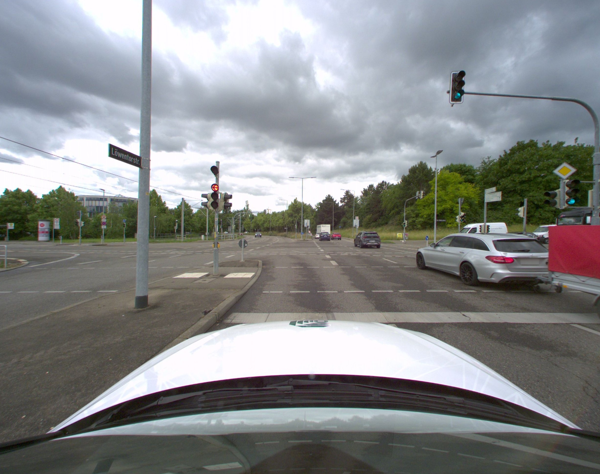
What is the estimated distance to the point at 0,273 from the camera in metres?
9.58

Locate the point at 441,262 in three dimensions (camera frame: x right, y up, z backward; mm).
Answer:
(4780, -853, -7912)

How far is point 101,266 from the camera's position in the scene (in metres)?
11.4

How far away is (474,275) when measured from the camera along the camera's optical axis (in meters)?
6.40

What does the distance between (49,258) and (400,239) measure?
126 feet

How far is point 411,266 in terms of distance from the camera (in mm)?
10019

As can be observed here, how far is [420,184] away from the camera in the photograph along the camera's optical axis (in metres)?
53.6

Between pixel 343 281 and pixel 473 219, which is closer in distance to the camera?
pixel 343 281

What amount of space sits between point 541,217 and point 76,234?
86.8 metres

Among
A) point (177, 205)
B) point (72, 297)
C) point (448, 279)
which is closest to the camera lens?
point (72, 297)

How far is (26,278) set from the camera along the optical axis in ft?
28.1

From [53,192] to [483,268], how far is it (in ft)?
258

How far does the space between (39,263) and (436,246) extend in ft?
62.1

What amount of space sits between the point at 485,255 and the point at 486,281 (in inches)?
26.0

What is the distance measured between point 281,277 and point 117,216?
175 ft

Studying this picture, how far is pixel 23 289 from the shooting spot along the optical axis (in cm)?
676

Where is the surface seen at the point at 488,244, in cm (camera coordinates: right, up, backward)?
(495, -20, -608)

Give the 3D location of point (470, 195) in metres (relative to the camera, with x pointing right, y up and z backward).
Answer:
(31.34, 7.49, -42.52)

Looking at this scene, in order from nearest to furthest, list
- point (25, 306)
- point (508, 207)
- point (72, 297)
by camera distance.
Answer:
point (25, 306) < point (72, 297) < point (508, 207)

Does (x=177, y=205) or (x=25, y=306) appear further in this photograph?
(x=177, y=205)

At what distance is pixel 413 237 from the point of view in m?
36.9

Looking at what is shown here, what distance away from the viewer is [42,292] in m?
6.43

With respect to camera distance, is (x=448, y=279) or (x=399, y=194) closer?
(x=448, y=279)
